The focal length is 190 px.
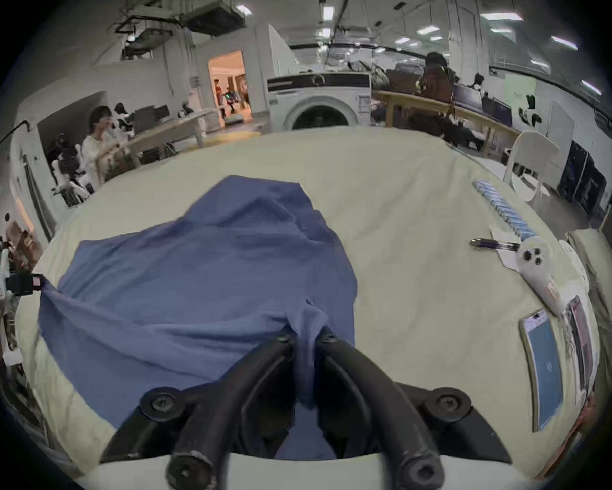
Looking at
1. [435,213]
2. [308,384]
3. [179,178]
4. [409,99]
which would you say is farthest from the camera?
[409,99]

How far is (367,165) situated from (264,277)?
0.35m

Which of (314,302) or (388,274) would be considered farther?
(388,274)

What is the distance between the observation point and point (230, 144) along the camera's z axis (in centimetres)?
72.8

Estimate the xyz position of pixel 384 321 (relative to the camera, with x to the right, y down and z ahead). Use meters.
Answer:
(0.071, 0.070, 0.157)

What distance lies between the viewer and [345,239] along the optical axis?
236 mm

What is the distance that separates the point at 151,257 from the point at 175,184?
342 mm

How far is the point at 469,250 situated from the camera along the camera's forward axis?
19.9 centimetres

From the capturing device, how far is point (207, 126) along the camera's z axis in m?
4.45

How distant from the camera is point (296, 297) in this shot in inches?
6.37

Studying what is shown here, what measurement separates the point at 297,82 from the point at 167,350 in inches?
46.94

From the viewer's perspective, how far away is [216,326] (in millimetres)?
135

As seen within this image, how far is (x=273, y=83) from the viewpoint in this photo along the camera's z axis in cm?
80.9

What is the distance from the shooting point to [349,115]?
0.93 metres

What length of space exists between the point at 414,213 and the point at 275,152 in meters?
0.43

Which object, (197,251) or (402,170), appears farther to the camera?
(402,170)

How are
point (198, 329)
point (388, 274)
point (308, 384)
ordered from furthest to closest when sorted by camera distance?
point (388, 274)
point (198, 329)
point (308, 384)

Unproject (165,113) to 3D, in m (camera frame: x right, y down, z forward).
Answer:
(-3.675, -3.419, 3.355)

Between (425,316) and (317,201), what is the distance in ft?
0.74

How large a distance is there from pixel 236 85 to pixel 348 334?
649.2 centimetres

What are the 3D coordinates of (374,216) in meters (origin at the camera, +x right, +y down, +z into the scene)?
(0.099, -0.042, 0.265)

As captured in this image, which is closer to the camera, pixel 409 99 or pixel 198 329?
pixel 198 329

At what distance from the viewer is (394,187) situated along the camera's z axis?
319 mm
